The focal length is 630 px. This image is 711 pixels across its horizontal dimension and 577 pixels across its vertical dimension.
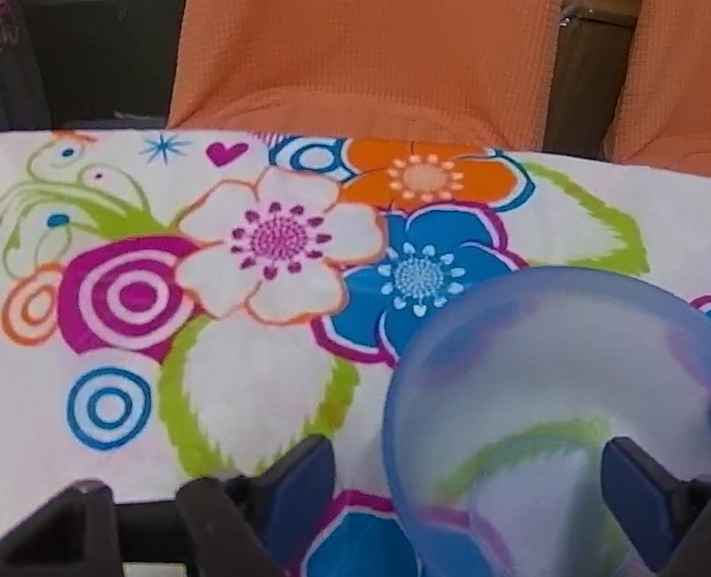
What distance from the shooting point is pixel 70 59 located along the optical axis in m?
1.246

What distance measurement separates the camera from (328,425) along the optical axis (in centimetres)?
17.1

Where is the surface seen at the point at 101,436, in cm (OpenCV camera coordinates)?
(-7.4, 4.1, 16.7)

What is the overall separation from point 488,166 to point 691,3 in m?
0.497

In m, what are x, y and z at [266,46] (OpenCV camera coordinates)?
(-0.099, -0.246, 0.612)

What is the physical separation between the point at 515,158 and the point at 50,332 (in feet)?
0.603

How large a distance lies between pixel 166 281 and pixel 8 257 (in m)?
0.067

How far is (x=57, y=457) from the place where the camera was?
16.2cm

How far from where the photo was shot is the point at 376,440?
16.9cm

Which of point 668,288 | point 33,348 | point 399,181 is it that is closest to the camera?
point 33,348

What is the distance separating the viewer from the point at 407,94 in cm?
61.7

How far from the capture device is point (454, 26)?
564 millimetres

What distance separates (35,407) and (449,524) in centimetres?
12.5

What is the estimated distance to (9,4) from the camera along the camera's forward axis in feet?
3.386

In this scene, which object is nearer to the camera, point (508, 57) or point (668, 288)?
point (668, 288)

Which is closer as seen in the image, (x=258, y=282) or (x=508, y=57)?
(x=258, y=282)

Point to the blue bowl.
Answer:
[585, 402]

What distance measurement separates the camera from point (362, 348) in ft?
0.615
